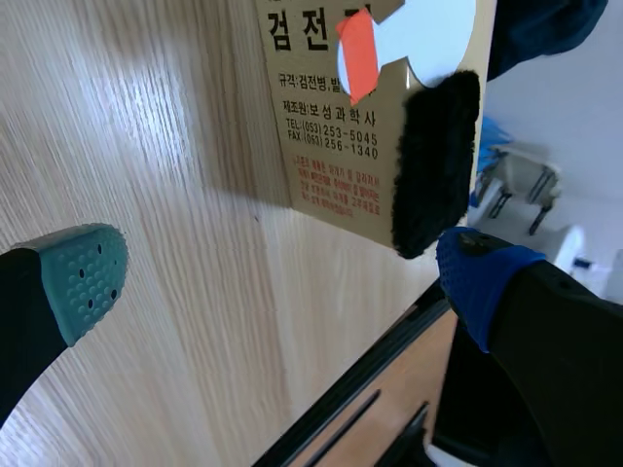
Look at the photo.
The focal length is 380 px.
Can you tell how far the point at 466,70 is from the camera? Give it in millimetres. Number only.
206

What's the camera's distance to the point at 196,251? Give it in millimetres. Number only.
257

Figure out the depth difference between the point at 372,154 and the closer point at 604,374
Give it in millimetres. Number only.
145

